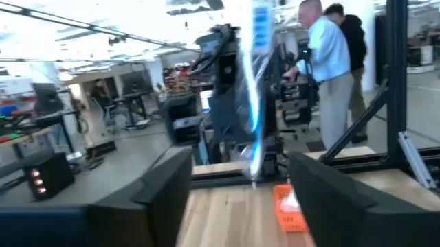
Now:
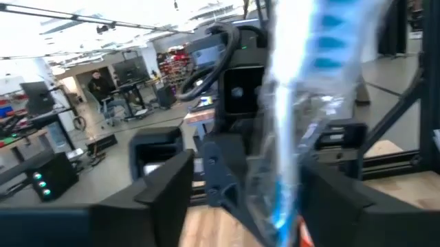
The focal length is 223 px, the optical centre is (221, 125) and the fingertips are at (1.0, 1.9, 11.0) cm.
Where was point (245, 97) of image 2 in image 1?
[232, 72]
